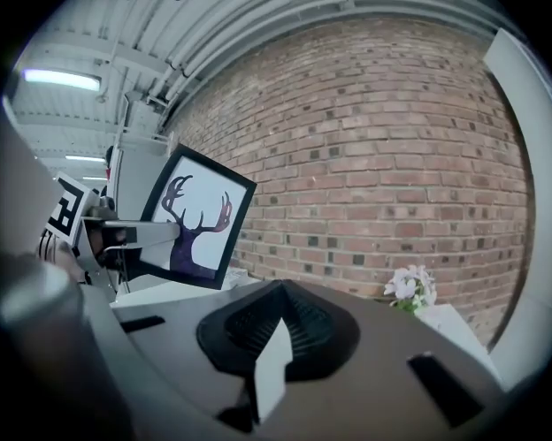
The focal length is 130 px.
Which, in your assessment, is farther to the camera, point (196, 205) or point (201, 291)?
point (201, 291)

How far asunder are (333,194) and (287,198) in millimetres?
192

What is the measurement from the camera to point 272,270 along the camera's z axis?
63.9 centimetres

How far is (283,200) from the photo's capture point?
584 mm

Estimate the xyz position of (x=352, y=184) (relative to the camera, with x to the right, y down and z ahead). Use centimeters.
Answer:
(27.9, -13.2, 43.2)

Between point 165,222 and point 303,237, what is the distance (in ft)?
1.568

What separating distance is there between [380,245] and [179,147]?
599 mm

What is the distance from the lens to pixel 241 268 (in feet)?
2.451

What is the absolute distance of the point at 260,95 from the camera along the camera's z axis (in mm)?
612

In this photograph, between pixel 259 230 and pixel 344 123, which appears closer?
pixel 344 123

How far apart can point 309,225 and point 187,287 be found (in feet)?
2.057

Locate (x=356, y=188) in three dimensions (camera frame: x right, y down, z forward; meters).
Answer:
(0.289, -0.114, 0.427)

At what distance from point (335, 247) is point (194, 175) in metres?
0.496

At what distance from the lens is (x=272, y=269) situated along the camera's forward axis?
24.99 inches

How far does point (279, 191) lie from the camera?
0.592 metres

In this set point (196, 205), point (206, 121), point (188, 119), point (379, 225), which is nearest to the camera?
point (196, 205)

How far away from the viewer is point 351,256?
0.450 meters

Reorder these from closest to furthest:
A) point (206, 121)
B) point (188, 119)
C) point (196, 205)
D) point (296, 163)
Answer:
point (196, 205) → point (296, 163) → point (206, 121) → point (188, 119)

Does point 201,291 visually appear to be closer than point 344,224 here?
No

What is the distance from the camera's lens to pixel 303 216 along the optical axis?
0.539 meters

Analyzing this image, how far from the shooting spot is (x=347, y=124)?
412mm

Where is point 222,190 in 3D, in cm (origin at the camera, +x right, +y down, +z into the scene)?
(-8.3, -4.6, 19.5)

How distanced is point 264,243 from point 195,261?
1.588ft
